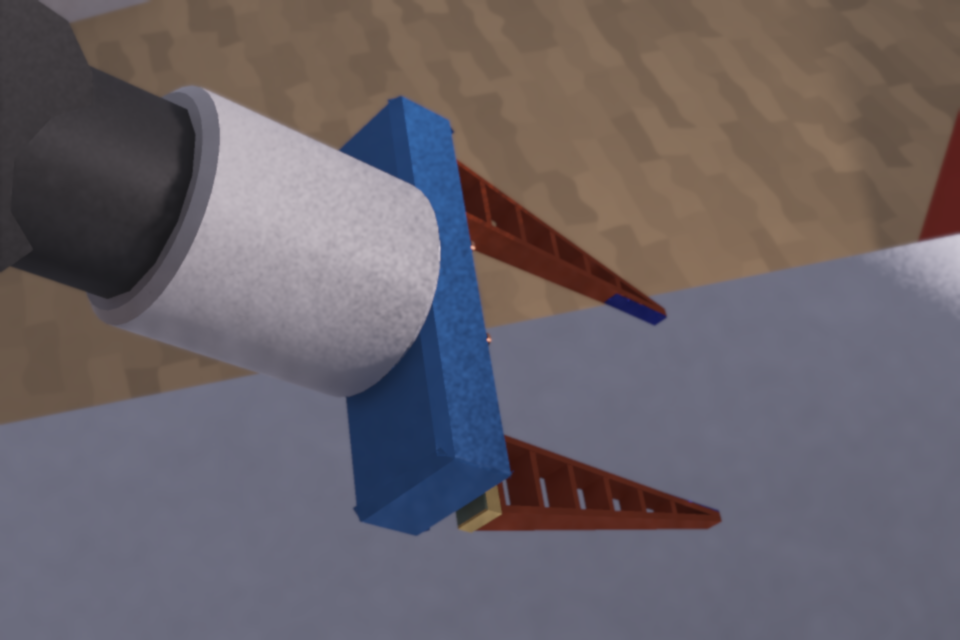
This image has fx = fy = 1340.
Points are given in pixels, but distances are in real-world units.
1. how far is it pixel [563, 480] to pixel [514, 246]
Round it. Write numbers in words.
three inches
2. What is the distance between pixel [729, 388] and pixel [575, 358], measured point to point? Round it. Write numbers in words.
four inches
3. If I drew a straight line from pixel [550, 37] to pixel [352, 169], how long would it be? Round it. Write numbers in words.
ninety-nine inches
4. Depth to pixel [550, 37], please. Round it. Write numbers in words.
one hundred ten inches
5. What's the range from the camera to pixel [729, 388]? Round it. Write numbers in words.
thirty-four inches
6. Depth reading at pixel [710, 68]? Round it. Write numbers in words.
one hundred seven inches
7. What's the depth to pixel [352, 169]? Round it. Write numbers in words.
fourteen inches
